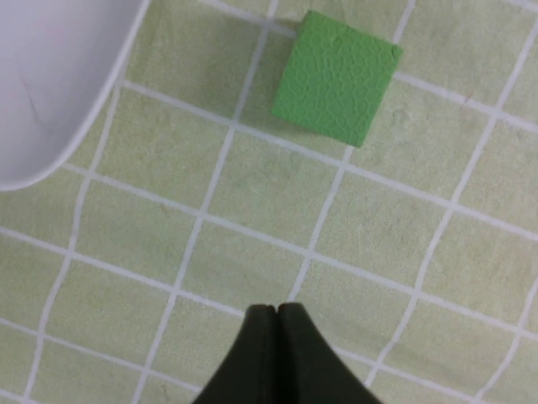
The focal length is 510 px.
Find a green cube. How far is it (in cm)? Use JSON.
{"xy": [343, 60], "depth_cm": 16.6}
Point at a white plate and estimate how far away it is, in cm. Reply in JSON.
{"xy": [2, 66], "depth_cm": 19.9}
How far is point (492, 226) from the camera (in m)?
0.212
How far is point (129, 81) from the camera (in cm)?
20.3
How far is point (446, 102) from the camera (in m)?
0.202
